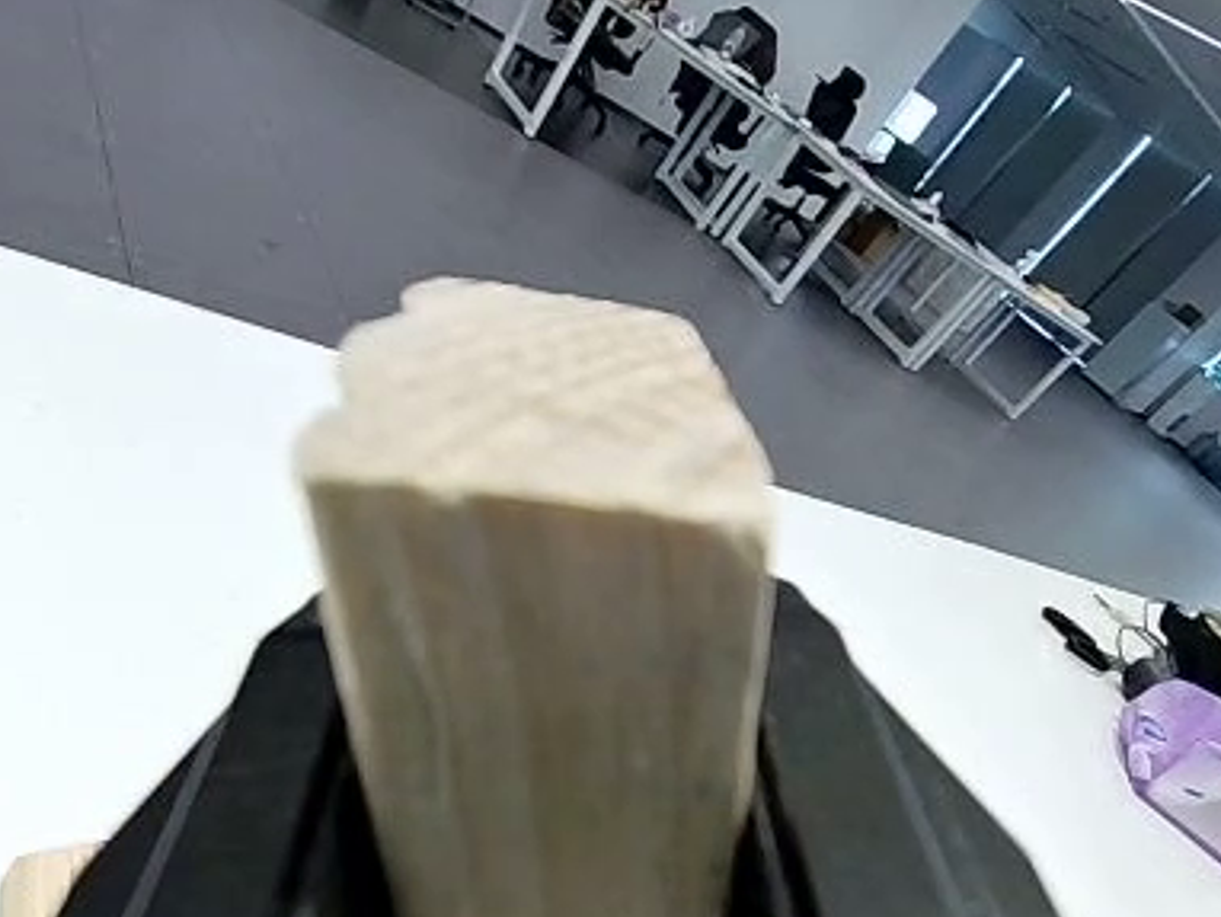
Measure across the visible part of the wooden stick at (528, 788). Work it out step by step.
True span ≈ 2.4 cm
Opposite edges: (373, 814), (749, 752)
Span in the image = √((749 - 373)² + (814 - 752)²) = 381 px
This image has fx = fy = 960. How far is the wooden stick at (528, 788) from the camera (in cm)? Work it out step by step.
Depth = focal length × true span / span in the image = 960 × 2.4 / 381 = 6.0 cm
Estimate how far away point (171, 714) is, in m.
0.300
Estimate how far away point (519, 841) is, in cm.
6.2
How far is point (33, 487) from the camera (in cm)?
33.4
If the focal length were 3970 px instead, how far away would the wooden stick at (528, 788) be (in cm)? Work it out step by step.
Depth = focal length × true span / span in the image = 3970 × 2.4 / 381 = 25.0 cm
